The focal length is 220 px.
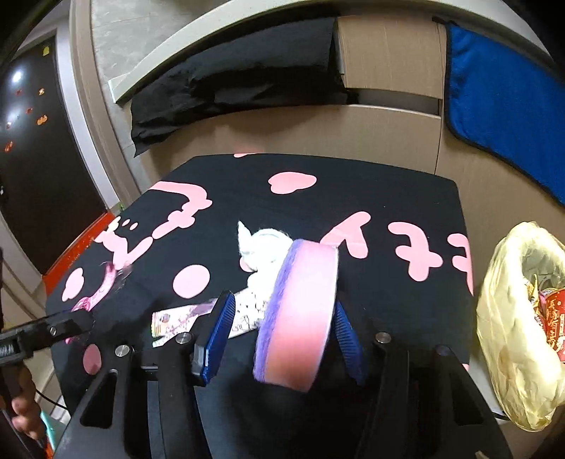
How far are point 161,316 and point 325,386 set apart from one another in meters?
0.157

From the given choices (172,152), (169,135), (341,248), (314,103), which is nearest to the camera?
(341,248)

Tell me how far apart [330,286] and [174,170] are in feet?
1.655

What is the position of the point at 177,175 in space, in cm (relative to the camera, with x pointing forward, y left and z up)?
(44.1, 23.5, 14.7)

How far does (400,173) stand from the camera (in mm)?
276

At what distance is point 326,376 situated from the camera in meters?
0.121

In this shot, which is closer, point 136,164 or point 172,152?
point 172,152

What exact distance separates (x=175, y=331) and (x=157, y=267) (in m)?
0.099

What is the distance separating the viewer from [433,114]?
220 mm

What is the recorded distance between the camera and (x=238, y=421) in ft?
0.343

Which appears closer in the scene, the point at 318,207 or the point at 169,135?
the point at 318,207

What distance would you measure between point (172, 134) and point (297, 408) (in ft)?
2.154

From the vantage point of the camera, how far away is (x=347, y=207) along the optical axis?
0.241m

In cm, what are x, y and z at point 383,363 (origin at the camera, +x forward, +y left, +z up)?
(6.1, -3.6, -4.3)

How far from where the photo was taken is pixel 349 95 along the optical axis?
0.894ft

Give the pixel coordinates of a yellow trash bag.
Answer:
[512, 318]

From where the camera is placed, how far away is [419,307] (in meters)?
0.139

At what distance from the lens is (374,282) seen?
16.5 centimetres

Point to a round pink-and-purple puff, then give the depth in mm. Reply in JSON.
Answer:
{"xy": [300, 314], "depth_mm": 91}
